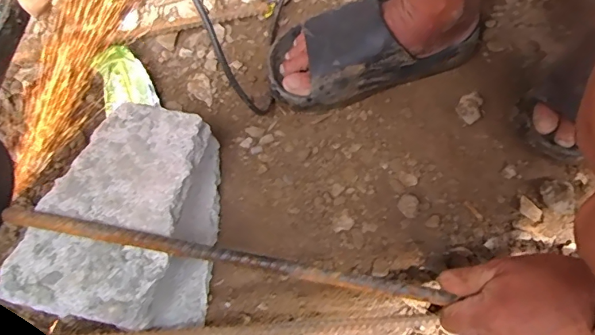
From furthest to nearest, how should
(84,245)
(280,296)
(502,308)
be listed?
1. (280,296)
2. (84,245)
3. (502,308)

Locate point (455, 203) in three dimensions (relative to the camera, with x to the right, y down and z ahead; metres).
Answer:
(0.176, 0.040, 0.499)

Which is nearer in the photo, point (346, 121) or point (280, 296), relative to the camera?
point (280, 296)

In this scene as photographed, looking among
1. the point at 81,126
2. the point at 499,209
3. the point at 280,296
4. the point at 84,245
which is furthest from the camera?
the point at 81,126

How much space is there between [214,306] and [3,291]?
18.0cm

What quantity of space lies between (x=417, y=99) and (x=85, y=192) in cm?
38.1

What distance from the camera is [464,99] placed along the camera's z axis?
0.528 metres

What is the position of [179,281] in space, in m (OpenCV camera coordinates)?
(-0.114, 0.110, 0.429)

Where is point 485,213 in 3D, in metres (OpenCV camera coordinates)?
(0.207, 0.051, 0.494)

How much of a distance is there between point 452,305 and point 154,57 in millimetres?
436

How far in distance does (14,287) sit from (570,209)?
1.771 feet

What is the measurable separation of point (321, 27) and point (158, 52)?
20.5 cm

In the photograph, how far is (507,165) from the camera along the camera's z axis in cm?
51.9

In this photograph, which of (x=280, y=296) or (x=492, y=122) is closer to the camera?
(x=280, y=296)

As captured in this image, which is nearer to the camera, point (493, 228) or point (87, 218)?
point (87, 218)

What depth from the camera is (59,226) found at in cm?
35.6

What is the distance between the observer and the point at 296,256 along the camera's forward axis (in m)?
0.465

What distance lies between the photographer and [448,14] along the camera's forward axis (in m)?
0.464

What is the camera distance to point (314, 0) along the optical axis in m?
0.584

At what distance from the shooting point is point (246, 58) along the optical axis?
55.5 cm

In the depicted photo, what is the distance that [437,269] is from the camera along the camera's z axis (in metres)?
0.464

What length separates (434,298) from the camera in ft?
1.153

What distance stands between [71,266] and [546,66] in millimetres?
577
